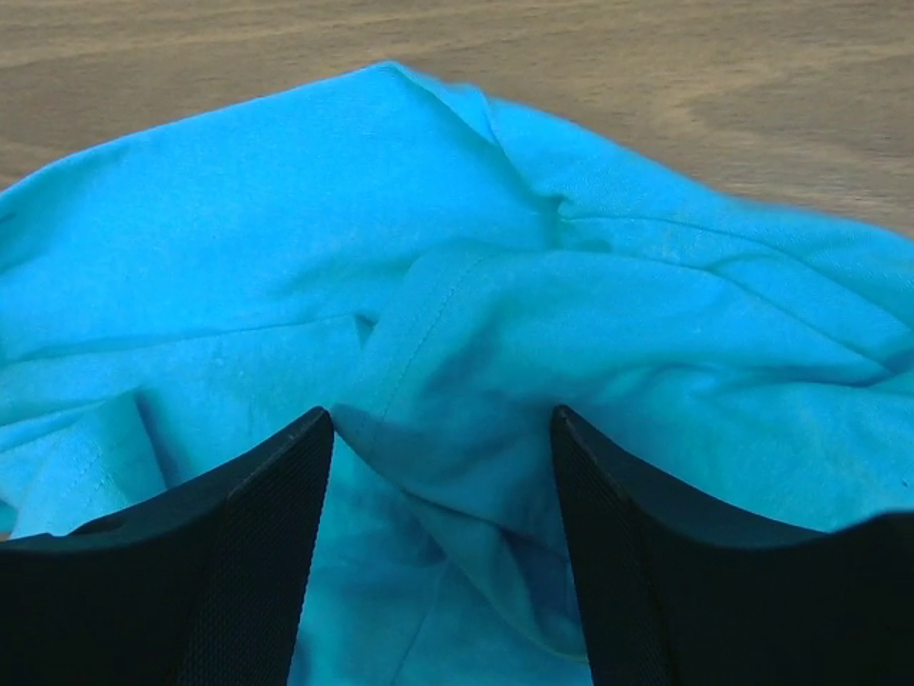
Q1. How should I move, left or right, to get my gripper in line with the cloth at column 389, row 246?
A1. Left

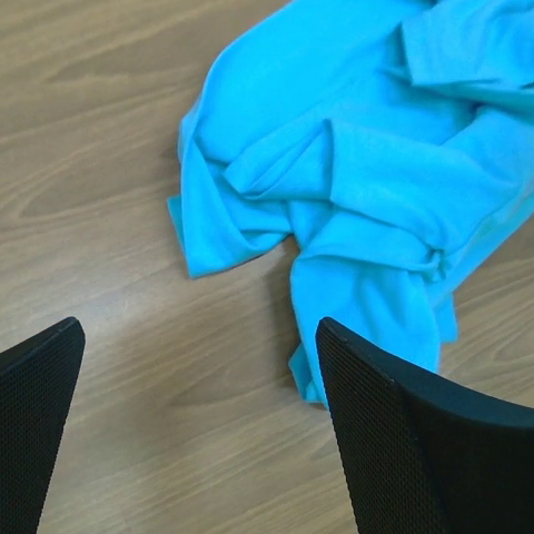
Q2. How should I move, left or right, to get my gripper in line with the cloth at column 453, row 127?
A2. Right

